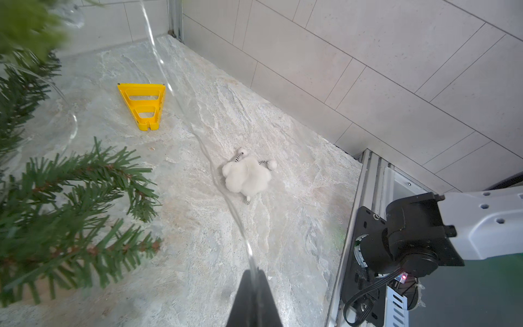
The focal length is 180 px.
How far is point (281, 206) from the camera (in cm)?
36.5
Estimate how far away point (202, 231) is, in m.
0.296
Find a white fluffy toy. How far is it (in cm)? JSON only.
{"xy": [248, 177], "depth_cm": 34.8}
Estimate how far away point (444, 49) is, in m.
0.359
